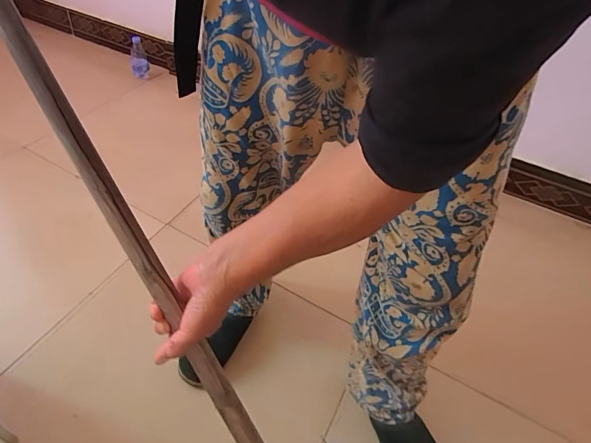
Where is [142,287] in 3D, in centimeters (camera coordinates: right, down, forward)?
(-36.9, 15.8, 90.4)

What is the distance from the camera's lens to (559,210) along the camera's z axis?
137.8 cm

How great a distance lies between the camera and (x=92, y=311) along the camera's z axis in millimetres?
843

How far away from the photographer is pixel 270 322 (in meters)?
1.020

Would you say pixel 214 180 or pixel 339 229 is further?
pixel 214 180

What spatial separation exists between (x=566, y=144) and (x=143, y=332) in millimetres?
1388

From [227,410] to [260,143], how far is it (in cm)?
32.7

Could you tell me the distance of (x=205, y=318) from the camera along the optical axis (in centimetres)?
38.7

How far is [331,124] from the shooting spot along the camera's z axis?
45.6cm

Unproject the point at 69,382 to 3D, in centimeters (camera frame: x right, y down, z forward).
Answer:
(-45.2, 32.1, 73.8)

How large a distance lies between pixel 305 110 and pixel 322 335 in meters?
0.705

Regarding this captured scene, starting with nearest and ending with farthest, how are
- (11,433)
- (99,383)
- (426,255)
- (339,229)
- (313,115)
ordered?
(339,229) → (313,115) → (426,255) → (11,433) → (99,383)

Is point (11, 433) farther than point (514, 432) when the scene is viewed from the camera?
No

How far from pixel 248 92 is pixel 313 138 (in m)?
0.096

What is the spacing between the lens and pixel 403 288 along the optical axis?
54.6 cm

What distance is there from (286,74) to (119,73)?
1.689 meters

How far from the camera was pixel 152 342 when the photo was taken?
2.804 ft

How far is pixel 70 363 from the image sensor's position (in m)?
0.763

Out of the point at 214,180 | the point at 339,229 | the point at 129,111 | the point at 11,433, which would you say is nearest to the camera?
the point at 339,229

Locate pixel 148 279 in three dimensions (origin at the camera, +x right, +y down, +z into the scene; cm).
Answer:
(-15.9, 6.2, 40.5)

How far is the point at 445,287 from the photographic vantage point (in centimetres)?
49.6

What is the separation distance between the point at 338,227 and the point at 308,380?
74.0 cm

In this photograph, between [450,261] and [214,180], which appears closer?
[450,261]
